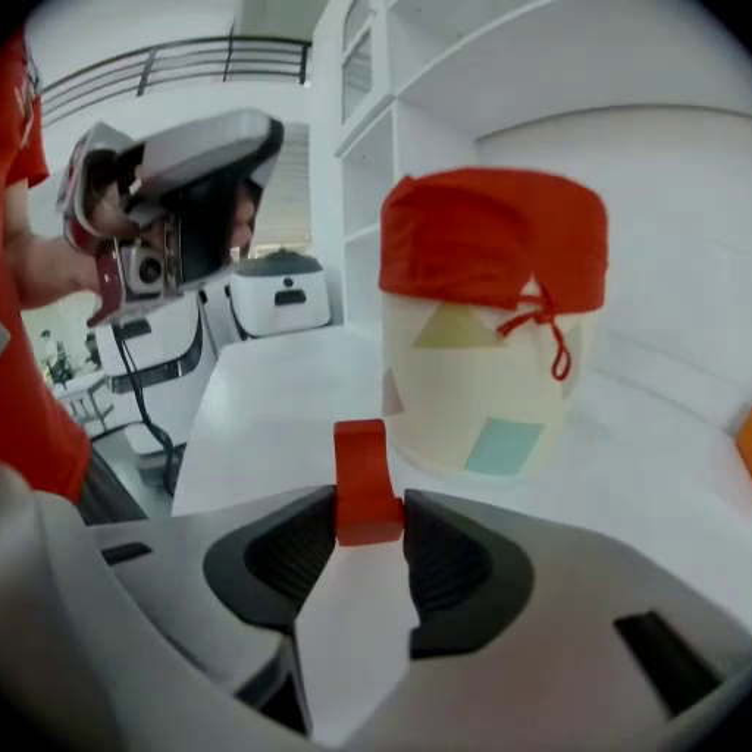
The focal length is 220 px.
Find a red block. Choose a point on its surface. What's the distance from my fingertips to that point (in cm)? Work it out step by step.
Where the fingertips would meet: pixel (365, 479), depth: about 10.7 cm
Red block: pixel (366, 483), depth: about 10.6 cm
Forward = object depth - fingertip depth = 10.6 - 10.7 = -0.1 cm
Right of the fingertips: about 0.1 cm
Down from the fingertips: about 0.2 cm
Total distance = sqrt(forward^2 + right^2 + down^2) = sqrt((-0.1)^2 + 0.1^2 + 0.2^2) = 0.2 cm
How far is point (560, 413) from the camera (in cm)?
12.1
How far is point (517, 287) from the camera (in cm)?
8.9
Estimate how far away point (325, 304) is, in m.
1.17
